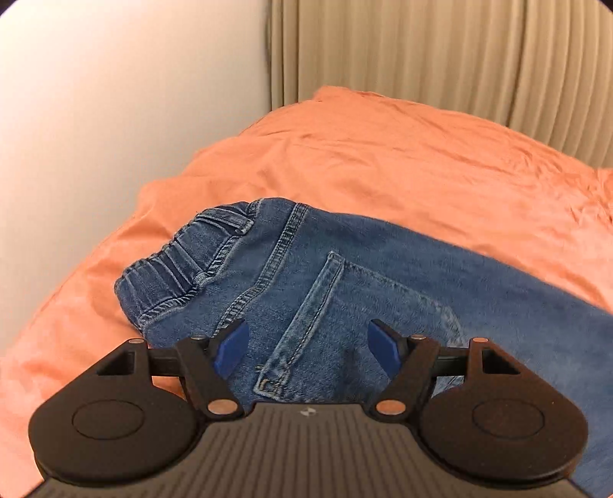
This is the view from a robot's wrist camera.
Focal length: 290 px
Of the spot at 464,333 and the pale wall at 96,115, which is a longer way from the camera? Answer: pale wall at 96,115
Guess how far the orange bed cover at 402,161 is from the lens. (in millimeters) Just the number. Answer: 438
Which one is closer to the lens, the elastic waistband at 172,268 or the spot at 394,87, in this image? Answer: elastic waistband at 172,268
Depth of the spot at 453,292 from the viewer, in millimeters? Just the number. Answer: 216
